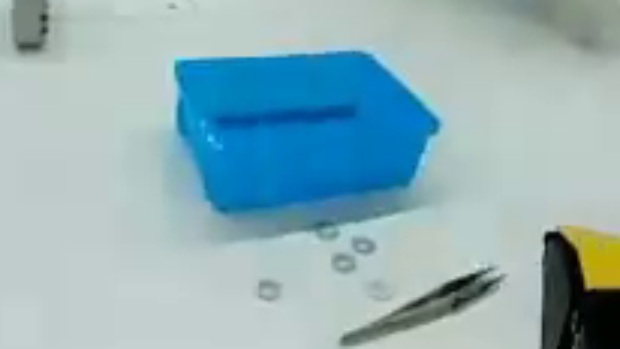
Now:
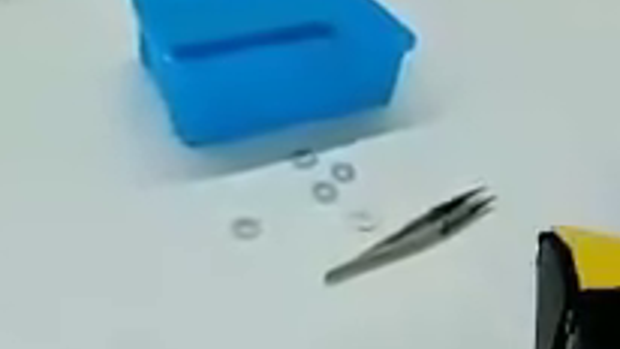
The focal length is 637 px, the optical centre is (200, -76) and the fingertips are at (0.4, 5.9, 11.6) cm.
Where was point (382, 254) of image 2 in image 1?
[396, 322]
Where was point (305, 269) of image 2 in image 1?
[321, 332]
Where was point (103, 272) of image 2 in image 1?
[128, 324]
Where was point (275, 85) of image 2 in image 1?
[304, 159]
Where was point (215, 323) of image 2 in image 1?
out of view
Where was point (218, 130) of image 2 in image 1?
[247, 199]
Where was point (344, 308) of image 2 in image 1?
out of view
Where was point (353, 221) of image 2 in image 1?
[370, 291]
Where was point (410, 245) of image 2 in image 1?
[423, 315]
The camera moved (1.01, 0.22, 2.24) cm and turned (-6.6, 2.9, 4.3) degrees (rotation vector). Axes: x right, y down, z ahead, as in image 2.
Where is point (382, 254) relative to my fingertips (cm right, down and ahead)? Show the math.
Match in image 1: (396, 322)
Lens distortion: too large to triangulate
Depth ≈ 29.7 cm
Right of the camera ≈ 9.7 cm
Down from the camera ≈ 17.6 cm
Offset = (right, down, depth) − fingertips = (9.7, 17.6, 29.7) − (0.4, 5.9, 11.6) = (9.3, 11.7, 18.1) cm
If I closed now, would that point be between the fingertips? no
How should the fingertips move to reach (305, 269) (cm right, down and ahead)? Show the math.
Match in image 1: (321, 332)
Lens distortion: too large to triangulate
Depth ≈ 28.9 cm
Right of the camera ≈ 5.4 cm
Down from the camera ≈ 17.6 cm
Offset = (right, down, depth) − fingertips = (5.4, 17.6, 28.9) − (0.4, 5.9, 11.6) = (5.0, 11.7, 17.3) cm
If I closed now, would that point be between the fingertips? no
